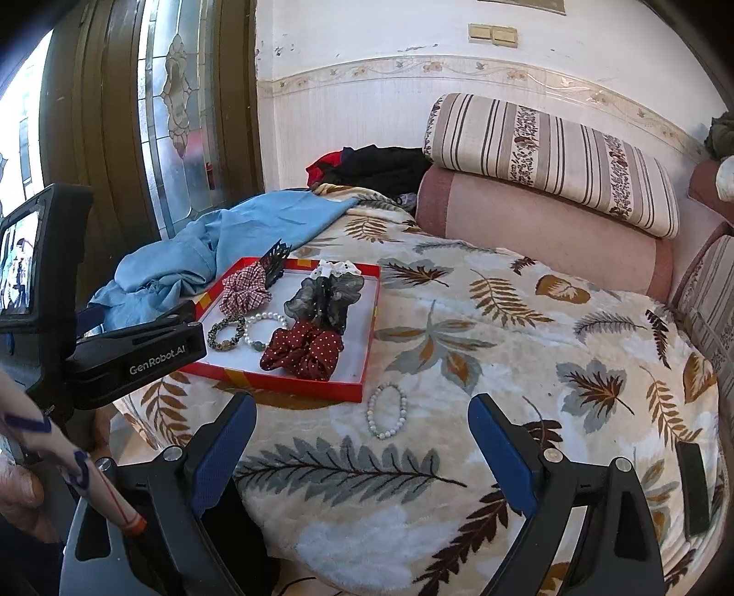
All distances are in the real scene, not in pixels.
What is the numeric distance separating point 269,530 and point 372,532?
0.294 feet

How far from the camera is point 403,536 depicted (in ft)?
0.585

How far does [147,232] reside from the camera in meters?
0.826

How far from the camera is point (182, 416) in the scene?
0.890 ft

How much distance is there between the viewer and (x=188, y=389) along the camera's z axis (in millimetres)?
291

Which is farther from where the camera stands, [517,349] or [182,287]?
[182,287]

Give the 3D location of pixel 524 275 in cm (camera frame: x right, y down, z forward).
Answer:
(34.7, -8.8, 52.7)

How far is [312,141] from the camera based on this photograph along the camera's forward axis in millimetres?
1081

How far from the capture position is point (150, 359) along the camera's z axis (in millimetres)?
107

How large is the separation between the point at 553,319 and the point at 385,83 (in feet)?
3.262

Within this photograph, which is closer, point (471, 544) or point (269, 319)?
point (471, 544)

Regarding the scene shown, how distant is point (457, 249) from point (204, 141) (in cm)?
109.6

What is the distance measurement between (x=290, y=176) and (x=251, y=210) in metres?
0.596

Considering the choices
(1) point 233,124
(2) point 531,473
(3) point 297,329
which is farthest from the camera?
(1) point 233,124

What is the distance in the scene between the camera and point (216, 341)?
0.350 m

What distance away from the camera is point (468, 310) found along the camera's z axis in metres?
0.425

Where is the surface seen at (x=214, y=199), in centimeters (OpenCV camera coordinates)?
(-66.2, -52.7, 106.4)
